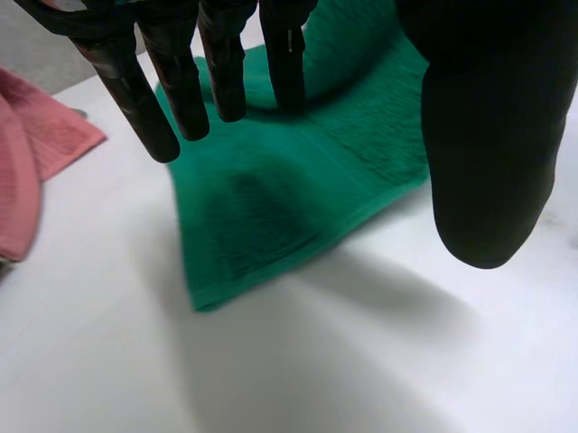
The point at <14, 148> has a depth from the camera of 0.301 meters.
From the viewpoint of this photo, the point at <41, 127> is 0.327 meters away.
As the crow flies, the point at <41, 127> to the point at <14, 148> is 0.037 meters.
